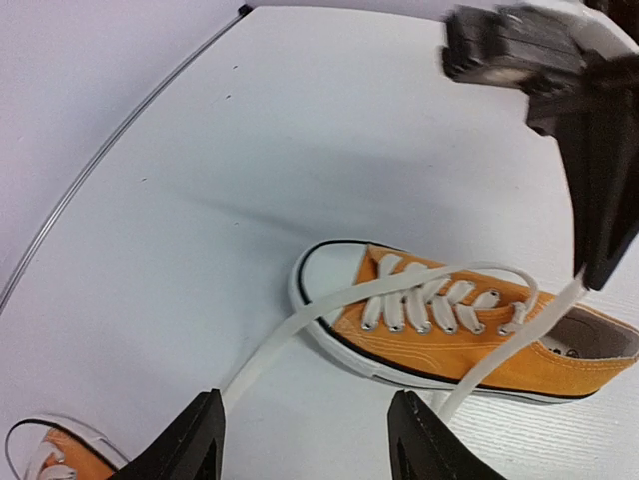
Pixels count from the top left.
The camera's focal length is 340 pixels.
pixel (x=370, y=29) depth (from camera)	482 millimetres
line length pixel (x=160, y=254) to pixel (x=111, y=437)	170 millimetres
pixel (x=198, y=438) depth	71 millimetres
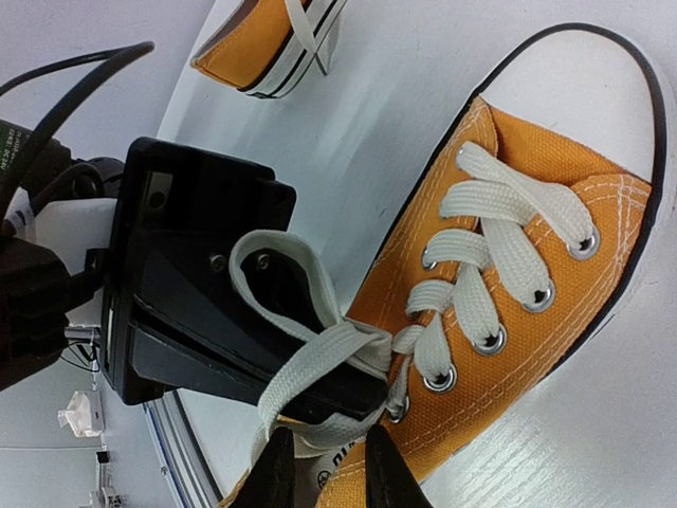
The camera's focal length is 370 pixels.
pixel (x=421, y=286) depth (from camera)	106 millimetres
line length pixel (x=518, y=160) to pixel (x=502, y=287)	36 millimetres
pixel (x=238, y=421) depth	258 millimetres
